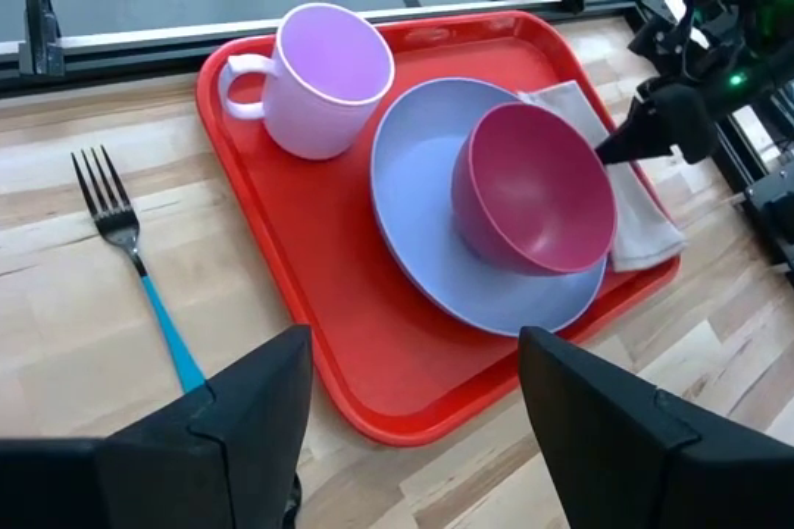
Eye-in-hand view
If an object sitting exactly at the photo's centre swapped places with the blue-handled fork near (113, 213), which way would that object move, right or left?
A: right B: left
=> B
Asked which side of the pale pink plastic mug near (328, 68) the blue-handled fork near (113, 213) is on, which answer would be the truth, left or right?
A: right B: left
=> B
